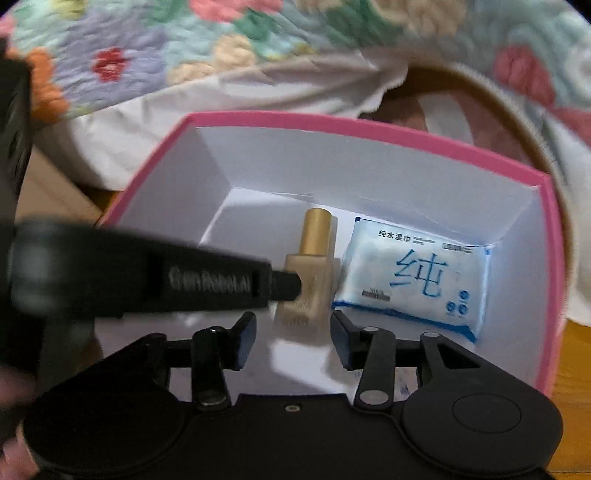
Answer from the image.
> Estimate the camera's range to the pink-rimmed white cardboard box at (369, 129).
0.155 metres
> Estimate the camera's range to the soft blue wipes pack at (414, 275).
0.192 metres
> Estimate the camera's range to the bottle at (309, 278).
0.193 metres
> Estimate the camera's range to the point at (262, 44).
0.194 metres
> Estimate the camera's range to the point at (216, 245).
0.267 metres
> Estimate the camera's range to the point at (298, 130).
0.181 metres
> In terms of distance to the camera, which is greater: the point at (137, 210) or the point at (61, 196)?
the point at (61, 196)
